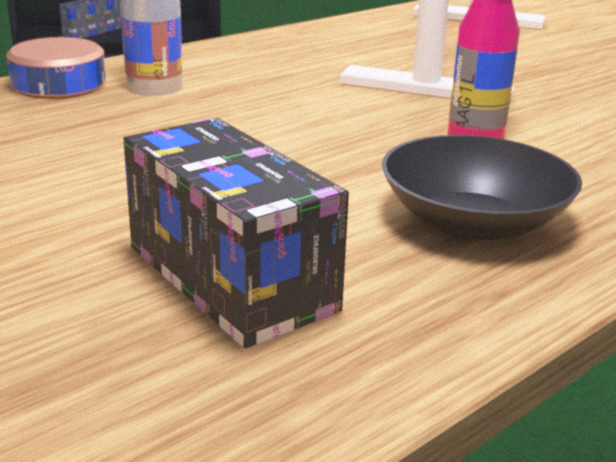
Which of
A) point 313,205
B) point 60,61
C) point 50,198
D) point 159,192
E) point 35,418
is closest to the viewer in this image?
point 35,418

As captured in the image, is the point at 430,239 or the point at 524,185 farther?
the point at 524,185

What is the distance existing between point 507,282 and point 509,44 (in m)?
0.23

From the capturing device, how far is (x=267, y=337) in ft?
1.41

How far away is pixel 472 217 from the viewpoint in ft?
1.63

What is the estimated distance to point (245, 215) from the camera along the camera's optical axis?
396 mm

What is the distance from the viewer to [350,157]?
0.65 metres

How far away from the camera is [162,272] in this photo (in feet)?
1.59

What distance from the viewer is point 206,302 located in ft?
1.47

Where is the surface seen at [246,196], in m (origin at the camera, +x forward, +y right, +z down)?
(0.415, -0.030, -0.017)

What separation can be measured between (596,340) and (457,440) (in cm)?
11.5

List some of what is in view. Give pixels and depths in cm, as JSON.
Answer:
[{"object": "bowl", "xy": [480, 184], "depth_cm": 59.5}]

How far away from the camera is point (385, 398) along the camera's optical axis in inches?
15.51

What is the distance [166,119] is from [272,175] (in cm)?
30.1

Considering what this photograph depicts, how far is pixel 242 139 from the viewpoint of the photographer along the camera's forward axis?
1.581 feet

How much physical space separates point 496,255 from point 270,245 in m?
0.17

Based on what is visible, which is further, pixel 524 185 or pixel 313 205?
pixel 524 185

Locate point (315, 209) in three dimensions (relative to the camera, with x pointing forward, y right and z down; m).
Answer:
(0.416, 0.004, -0.010)
